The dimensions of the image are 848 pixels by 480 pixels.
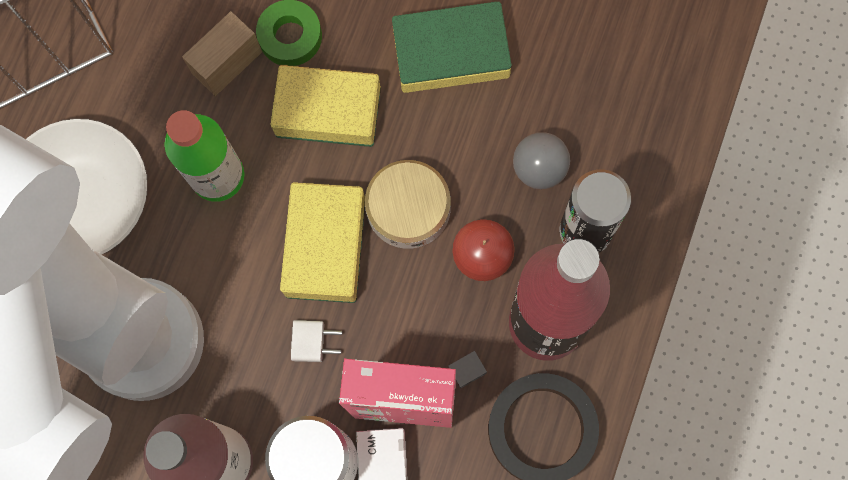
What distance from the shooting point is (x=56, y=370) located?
0.824 m

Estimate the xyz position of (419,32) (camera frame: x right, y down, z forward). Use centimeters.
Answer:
(-0.5, -21.2, 120.1)

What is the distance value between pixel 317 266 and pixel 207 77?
223mm

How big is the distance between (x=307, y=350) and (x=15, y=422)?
380 millimetres

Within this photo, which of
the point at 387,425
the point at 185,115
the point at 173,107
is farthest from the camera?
the point at 173,107

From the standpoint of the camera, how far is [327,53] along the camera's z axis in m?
1.232

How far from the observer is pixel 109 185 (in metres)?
1.201

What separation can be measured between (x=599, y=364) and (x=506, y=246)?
0.492 feet

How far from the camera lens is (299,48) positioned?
1.213 meters

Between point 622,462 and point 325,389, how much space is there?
78.8 cm

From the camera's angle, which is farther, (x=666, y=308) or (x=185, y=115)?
(x=666, y=308)

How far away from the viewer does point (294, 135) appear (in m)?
1.196

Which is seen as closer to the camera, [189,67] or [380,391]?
[380,391]

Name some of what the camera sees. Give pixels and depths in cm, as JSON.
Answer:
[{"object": "charger", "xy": [310, 341], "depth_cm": 114.8}, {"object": "can", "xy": [408, 204], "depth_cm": 115.7}]

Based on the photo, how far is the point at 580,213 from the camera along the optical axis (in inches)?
41.37

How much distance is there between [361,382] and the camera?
0.987m

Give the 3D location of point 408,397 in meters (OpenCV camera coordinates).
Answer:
(-0.013, 0.132, 0.983)

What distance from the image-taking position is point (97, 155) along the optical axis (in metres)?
1.203
